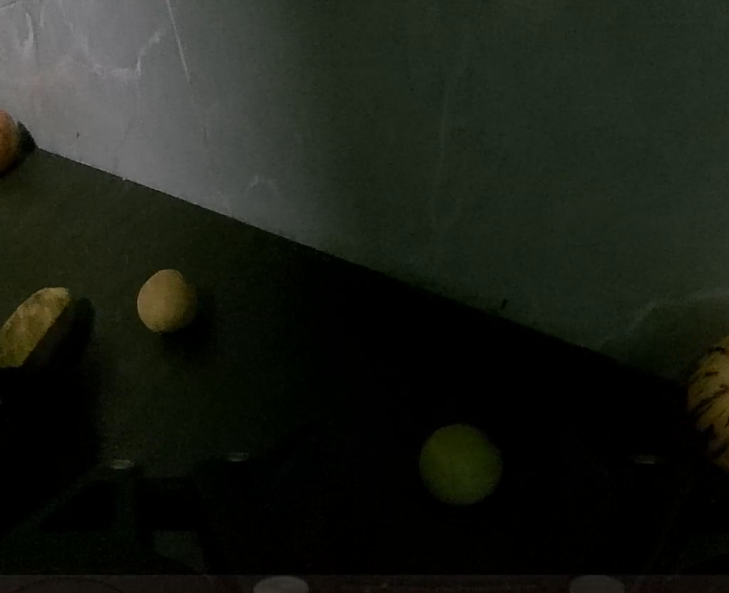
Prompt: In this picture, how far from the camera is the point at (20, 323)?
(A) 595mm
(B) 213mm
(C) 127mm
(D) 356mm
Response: B

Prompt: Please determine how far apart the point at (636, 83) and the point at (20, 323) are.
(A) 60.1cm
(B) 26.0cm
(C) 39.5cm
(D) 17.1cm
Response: B

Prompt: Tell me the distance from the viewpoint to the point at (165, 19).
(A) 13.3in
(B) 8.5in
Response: B

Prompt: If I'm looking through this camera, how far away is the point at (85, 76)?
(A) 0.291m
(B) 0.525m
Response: A

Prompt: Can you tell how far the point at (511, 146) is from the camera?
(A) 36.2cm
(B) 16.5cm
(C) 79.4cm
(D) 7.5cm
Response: B

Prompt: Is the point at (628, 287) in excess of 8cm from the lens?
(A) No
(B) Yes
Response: B

